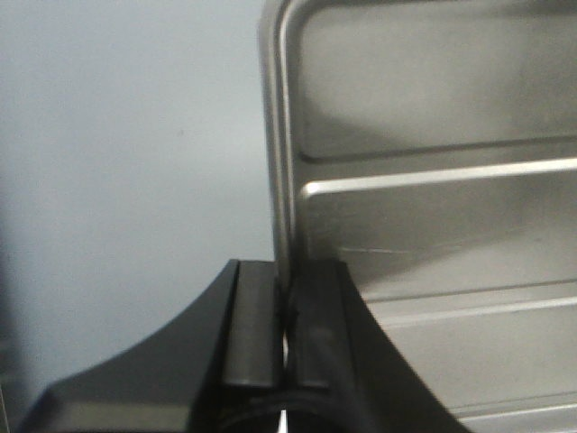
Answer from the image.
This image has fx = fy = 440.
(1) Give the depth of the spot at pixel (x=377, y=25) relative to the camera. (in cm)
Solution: approx. 10.7 cm
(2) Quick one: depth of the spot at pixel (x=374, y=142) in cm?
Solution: approx. 11.8 cm
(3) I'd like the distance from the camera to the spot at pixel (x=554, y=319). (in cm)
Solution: approx. 14.4 cm
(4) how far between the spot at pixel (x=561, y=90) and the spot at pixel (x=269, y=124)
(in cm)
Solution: approx. 7.9 cm
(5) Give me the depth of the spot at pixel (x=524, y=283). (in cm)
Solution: approx. 13.8 cm
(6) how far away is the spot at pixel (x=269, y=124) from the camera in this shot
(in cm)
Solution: approx. 10.6 cm
